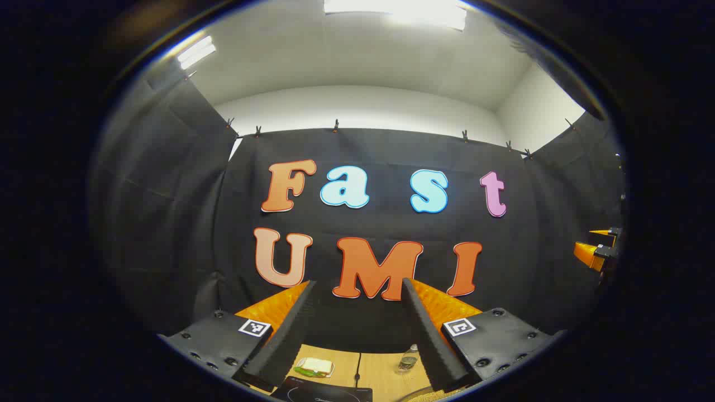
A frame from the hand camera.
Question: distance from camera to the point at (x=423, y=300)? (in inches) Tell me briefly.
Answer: Roughly 5.0 inches.

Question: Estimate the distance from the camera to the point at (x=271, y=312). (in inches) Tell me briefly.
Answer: Approximately 4.2 inches.

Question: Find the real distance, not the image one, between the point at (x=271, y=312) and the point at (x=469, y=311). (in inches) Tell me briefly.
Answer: 6.5 inches

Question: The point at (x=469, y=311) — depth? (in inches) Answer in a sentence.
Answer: The depth is 3.9 inches.

